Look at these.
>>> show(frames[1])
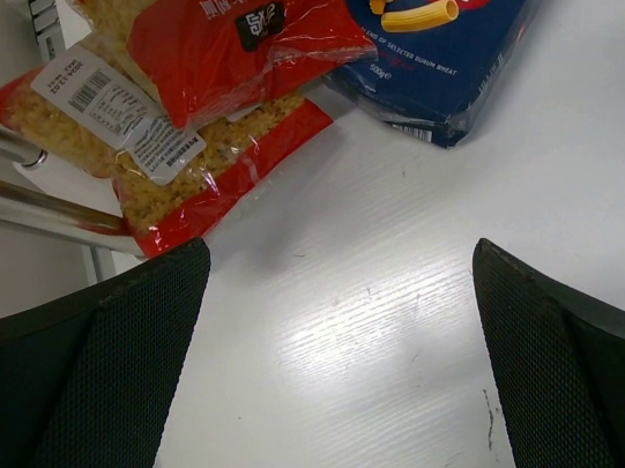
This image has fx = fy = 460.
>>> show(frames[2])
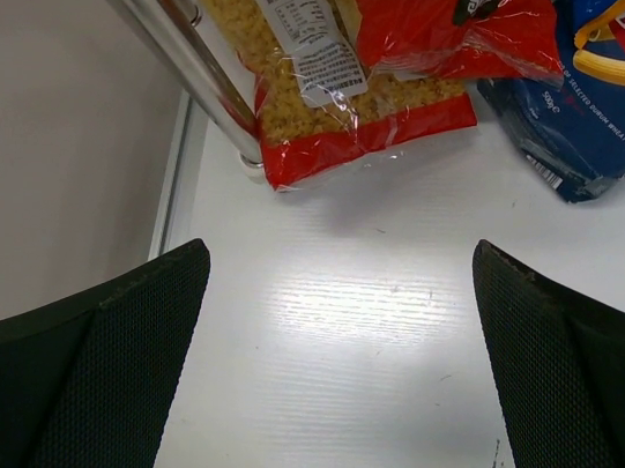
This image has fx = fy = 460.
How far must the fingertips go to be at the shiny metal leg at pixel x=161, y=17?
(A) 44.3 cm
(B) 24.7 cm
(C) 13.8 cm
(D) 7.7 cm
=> C
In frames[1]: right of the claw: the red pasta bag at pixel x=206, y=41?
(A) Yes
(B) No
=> B
